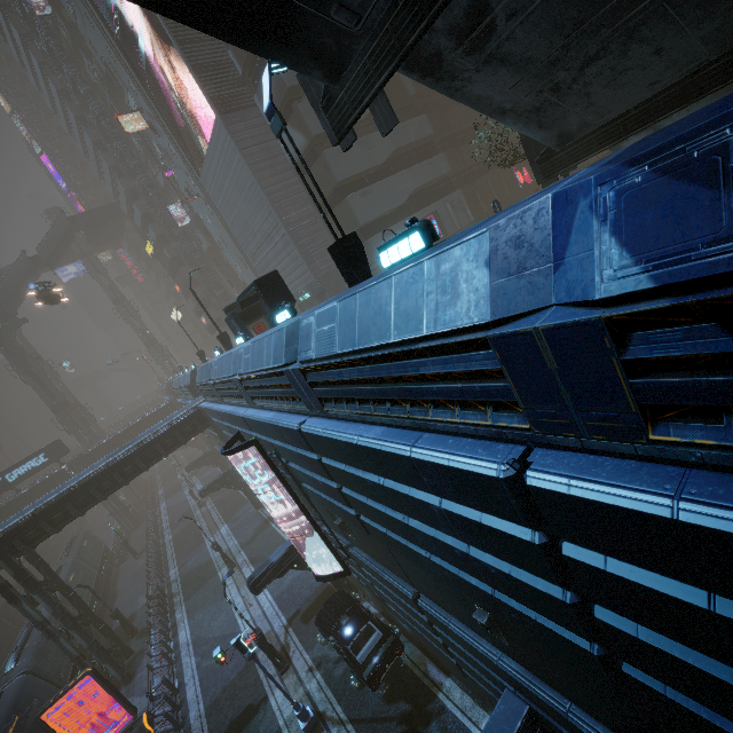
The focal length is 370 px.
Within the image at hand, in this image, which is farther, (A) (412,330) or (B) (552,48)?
(B) (552,48)

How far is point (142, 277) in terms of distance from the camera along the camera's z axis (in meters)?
76.8

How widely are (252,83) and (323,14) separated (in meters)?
25.3

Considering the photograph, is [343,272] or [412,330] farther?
[343,272]

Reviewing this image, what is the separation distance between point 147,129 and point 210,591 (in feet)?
142

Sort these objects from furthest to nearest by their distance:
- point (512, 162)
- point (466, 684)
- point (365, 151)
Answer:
point (365, 151) > point (512, 162) > point (466, 684)

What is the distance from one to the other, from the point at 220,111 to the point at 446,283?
27422mm

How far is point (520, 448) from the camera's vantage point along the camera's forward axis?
3904 mm

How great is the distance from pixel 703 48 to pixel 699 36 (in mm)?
452

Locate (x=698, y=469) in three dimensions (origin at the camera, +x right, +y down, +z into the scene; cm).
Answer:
(243, 75, 268)

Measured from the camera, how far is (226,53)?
24312 millimetres

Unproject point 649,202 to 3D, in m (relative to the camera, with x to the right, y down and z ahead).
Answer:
(1.84, -1.07, 2.38)

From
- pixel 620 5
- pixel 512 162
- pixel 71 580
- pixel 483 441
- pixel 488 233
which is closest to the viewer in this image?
pixel 488 233

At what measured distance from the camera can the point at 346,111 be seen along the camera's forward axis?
22.8 feet

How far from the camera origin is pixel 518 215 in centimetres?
338

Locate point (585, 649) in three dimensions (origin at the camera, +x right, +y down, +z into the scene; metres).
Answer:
(2.74, 3.53, 4.57)

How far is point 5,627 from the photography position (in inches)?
1271

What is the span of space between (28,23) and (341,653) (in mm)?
65478

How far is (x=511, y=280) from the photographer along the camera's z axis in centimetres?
337

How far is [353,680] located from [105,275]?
242 ft

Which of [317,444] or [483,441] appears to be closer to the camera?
[483,441]

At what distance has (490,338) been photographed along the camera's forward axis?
342cm

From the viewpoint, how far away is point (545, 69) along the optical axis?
25.2ft
